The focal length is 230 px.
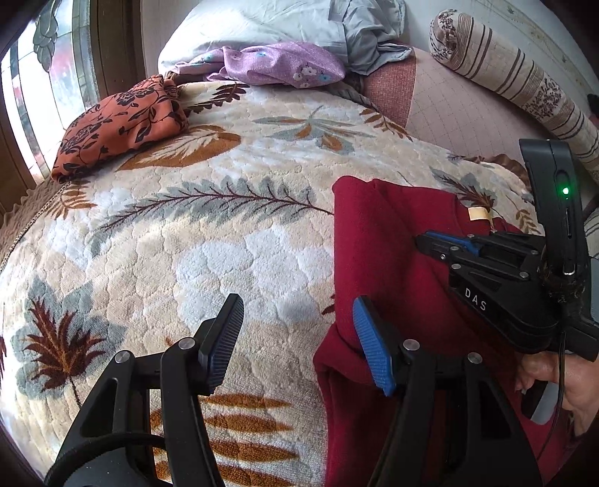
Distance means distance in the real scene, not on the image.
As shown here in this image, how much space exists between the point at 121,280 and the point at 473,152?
2.067 ft

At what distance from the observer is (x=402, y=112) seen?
383 millimetres

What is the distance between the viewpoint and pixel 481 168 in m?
0.34

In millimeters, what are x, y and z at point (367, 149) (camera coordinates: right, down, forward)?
(102, -137, 301)

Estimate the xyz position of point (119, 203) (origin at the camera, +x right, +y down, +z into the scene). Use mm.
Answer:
(-190, -45, 191)

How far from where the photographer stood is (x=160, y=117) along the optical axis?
0.25 meters

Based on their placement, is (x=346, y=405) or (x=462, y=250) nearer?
(x=346, y=405)

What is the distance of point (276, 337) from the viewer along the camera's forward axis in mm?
137

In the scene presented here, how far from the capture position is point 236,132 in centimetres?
28.8

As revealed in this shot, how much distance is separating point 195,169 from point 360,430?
0.907 feet

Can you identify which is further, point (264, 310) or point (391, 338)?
point (264, 310)

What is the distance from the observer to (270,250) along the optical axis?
17.8 centimetres

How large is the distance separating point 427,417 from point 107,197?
31.3cm

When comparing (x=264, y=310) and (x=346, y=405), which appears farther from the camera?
(x=264, y=310)

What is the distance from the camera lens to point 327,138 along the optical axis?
0.997 feet

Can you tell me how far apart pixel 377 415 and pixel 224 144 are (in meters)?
0.31

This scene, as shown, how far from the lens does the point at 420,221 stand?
204 millimetres

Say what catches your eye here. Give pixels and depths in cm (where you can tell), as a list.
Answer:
- grey-blue garment (366, 33)
- window (37, 76)
- red garment (392, 244): 15.6 cm
- purple floral cloth (277, 63): 29.8 cm
- striped bolster (516, 76)
- orange floral cloth (120, 124): 21.7 cm
